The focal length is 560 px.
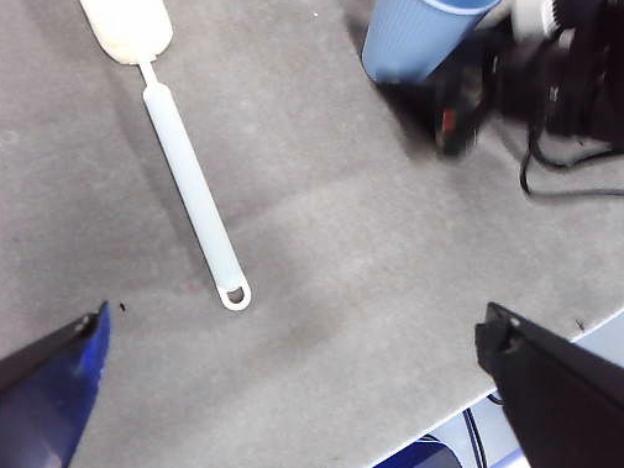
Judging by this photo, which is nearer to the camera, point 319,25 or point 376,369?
point 376,369

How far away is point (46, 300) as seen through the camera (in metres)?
0.337

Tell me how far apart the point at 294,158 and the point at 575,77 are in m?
0.190

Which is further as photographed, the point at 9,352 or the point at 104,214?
the point at 104,214

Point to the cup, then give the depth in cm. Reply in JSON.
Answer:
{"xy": [430, 5], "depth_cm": 36.2}

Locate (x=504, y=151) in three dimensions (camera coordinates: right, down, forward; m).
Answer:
(0.158, -0.068, 0.462)

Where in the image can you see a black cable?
(588, 194)

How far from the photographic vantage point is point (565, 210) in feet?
1.488

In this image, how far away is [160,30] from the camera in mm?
396

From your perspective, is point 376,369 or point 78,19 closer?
point 376,369

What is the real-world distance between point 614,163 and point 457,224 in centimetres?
16.7

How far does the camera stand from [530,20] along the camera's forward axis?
1.100 feet

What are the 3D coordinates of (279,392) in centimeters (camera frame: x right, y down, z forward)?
(-2.0, 9.7, 35.0)

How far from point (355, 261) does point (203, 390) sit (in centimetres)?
13.3

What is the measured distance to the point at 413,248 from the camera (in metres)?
0.408

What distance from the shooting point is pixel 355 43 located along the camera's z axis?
1.540 ft

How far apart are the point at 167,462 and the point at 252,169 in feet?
0.646

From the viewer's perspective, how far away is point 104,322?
132 millimetres

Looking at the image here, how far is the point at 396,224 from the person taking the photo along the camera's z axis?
413 millimetres
